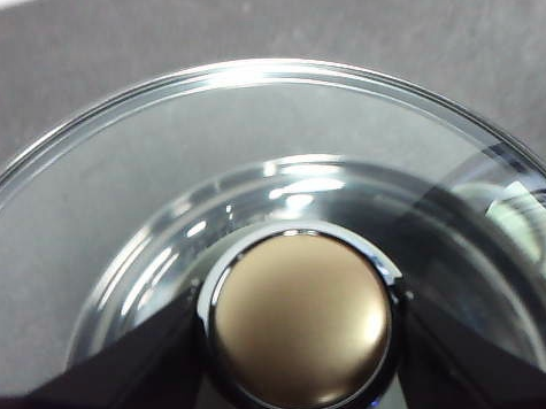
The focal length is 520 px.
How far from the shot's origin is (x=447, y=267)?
17.7cm

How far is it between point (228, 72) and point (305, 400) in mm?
132

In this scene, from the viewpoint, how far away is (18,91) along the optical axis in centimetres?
54.3

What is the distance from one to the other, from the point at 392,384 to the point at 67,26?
595 millimetres

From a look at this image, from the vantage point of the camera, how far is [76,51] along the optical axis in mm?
574

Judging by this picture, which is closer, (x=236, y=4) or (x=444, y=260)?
(x=444, y=260)

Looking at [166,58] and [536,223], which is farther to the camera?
[166,58]

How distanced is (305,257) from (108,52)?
527 millimetres

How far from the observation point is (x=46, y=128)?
0.51m

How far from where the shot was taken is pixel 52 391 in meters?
0.08

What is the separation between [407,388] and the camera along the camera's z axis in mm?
110

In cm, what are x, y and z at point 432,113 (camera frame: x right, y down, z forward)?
(6.1, -3.5, 19.6)

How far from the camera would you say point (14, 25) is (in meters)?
0.60

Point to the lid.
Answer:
(154,179)

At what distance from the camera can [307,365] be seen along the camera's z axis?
10.3cm

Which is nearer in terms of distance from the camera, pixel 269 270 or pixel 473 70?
pixel 269 270

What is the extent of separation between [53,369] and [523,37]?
56.2 cm

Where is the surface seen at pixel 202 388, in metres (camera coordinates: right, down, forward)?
(-0.015, 0.041, 0.118)
